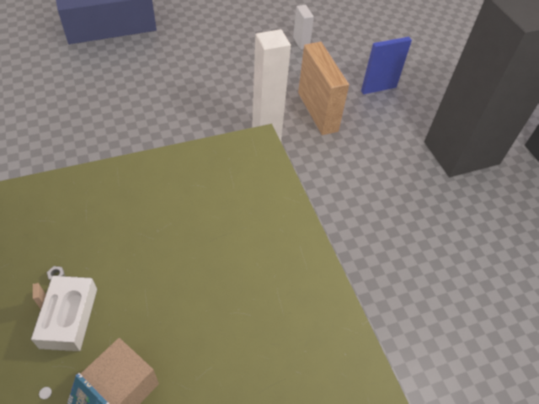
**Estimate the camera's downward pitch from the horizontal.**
53 degrees.

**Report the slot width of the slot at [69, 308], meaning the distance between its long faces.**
4 cm.

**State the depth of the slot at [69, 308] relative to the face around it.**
2 cm.

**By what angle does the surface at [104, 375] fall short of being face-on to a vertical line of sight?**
0 degrees.

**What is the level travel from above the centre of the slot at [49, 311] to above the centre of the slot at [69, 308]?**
4 cm.

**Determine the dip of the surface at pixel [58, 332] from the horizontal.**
0 degrees.

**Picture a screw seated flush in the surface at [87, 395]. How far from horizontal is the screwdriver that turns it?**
31 degrees.

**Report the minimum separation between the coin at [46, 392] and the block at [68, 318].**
8 cm.

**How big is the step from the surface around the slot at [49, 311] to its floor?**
1 cm.

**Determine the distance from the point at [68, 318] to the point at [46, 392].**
15 cm.

